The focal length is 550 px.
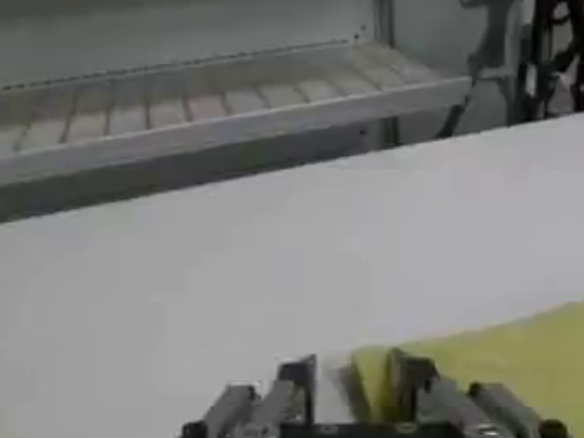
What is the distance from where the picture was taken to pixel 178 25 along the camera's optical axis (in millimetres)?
1053

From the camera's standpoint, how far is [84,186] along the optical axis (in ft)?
3.61

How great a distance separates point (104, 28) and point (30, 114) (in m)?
0.31

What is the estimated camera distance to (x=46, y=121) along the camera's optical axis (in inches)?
30.01

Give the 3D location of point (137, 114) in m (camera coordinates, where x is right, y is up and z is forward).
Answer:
(-0.208, 0.141, 0.756)

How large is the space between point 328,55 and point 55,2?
0.49m

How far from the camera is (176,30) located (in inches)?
41.50

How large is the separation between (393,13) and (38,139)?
2.309 ft

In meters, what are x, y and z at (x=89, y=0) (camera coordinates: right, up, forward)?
(-0.357, 0.385, 0.997)

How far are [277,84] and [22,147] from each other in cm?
35.6

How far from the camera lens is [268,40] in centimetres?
108.3

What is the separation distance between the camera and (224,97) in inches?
31.35

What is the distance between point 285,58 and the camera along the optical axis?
955mm

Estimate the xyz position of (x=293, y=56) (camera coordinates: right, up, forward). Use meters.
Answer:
(0.004, 0.282, 0.963)

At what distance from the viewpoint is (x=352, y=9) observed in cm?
111.2

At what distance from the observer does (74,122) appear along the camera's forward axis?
0.74m
